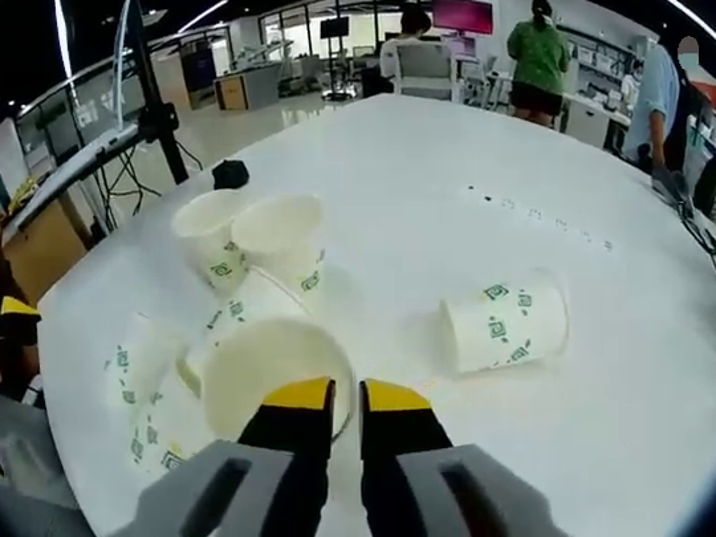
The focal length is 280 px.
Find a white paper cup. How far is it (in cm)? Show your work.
Position in the image: (277, 228)
Edges: (241, 249), (322, 249)
Size in pixels = 322 - 241 = 81 px
Physical size ≈ 5.8 cm
Distance from the camera = focal length * physical size / size in pixels = 280 * 5.8 / 81 = 20.0 cm
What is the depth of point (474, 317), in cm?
15.9
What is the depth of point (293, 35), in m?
4.426
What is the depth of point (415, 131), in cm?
58.0
